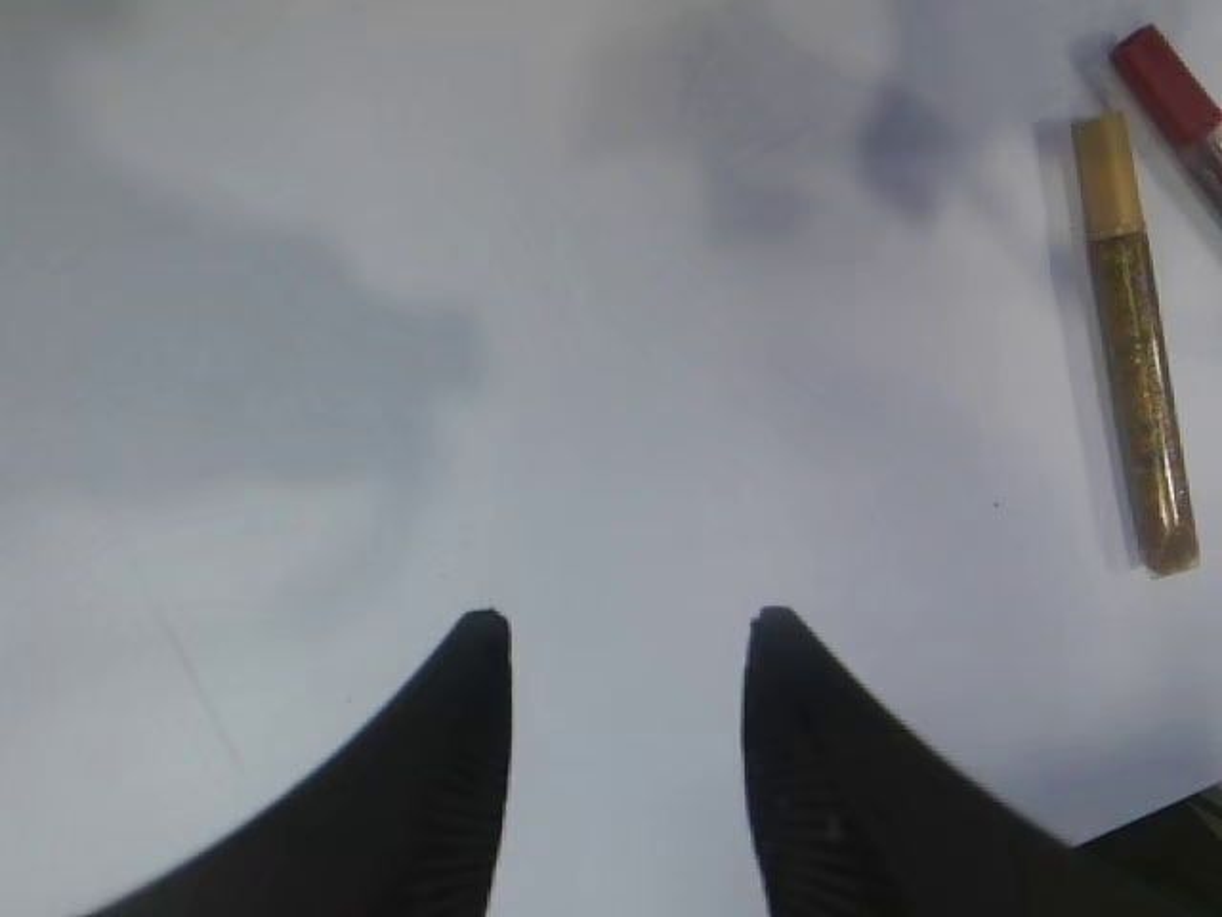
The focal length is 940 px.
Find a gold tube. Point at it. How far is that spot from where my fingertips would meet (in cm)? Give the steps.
Where the fingertips would meet: pixel (628, 675), depth ≈ 12.0 cm
Gold tube: pixel (1131, 344), depth ≈ 25.8 cm
Ahead = object depth - fingertip depth = 25.8 - 12.0 = 13.8 cm
Right of the fingertips ≈ 14.0 cm
Down from the fingertips ≈ -5.4 cm
Total distance = sqrt(ahead^2 + right^2 + down^2) = sqrt(13.8^2 + 14.0^2 + (-5.4)^2) = 20.4 cm
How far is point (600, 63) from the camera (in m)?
0.241
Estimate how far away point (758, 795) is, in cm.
11.0
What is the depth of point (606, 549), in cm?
25.4
